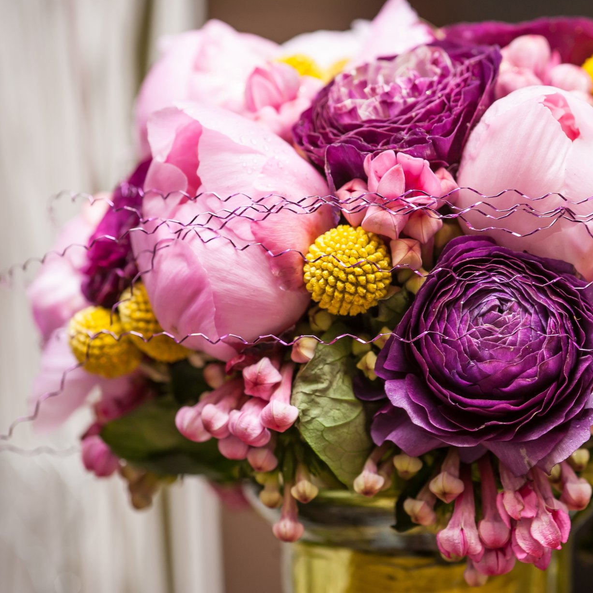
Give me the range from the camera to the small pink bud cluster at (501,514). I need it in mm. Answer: about 358 millimeters
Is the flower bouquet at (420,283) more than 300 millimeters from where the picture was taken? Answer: yes
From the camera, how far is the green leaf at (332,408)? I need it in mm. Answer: about 366 millimeters
